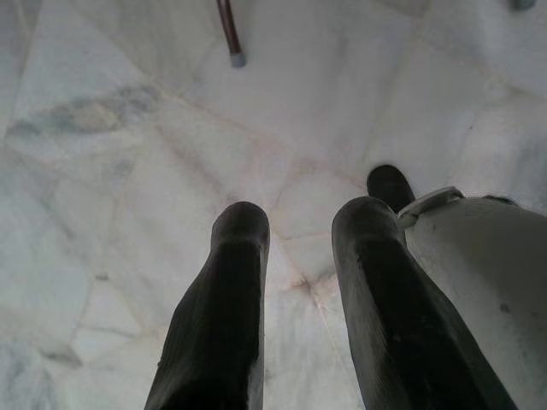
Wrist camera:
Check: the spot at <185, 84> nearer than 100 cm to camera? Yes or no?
Yes
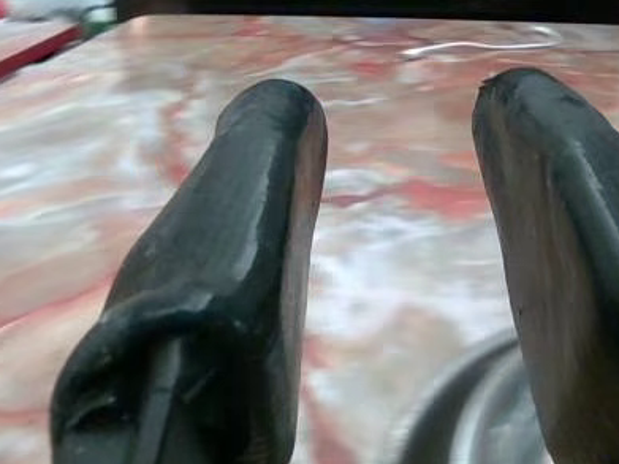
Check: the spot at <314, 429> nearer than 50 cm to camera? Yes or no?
Yes
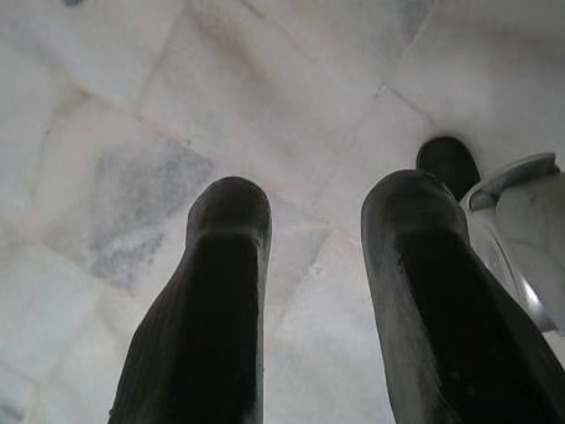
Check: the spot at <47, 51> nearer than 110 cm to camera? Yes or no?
Yes
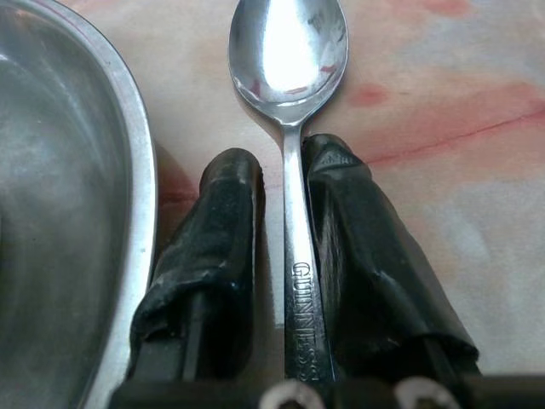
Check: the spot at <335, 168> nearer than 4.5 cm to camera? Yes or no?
No
